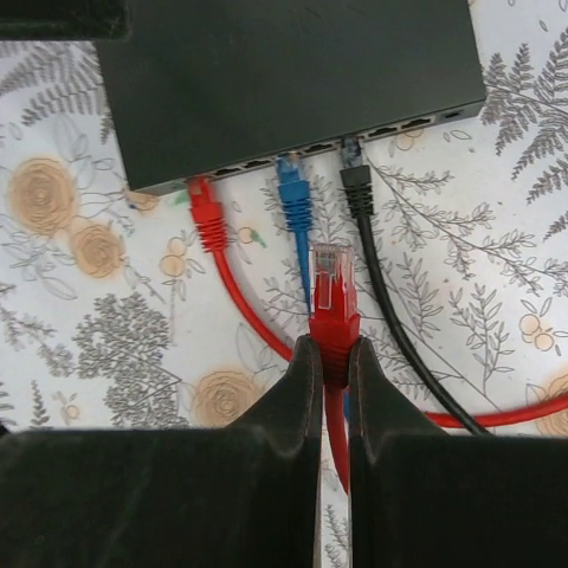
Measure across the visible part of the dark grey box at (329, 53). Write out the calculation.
Physical size ≈ 15.6 cm
Endpoints: (110, 105), (469, 21)
Apparent size = sqrt((469 - 110)^2 + (105 - 21)^2) = 369 px
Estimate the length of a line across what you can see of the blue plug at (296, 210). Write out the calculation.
Physical size ≈ 6.9 cm
Endpoints: (290, 153), (306, 302)
Apparent size = sqrt((306 - 290)^2 + (302 - 153)^2) = 150 px
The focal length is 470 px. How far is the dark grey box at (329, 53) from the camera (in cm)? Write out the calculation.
Distance = focal length * physical size / apparent size = 470 * 15.6 / 369 = 19.9 cm
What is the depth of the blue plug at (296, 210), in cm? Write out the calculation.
Distance = focal length * physical size / apparent size = 470 * 6.9 / 150 = 21.6 cm
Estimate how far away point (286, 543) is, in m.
0.059
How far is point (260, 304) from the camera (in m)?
0.231
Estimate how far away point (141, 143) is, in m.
0.204
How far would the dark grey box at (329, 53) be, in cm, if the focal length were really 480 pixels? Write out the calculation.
Distance = focal length * physical size / apparent size = 480 * 15.6 / 369 = 20.3 cm
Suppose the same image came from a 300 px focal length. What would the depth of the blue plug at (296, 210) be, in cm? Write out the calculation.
Distance = focal length * physical size / apparent size = 300 * 6.9 / 150 = 13.8 cm
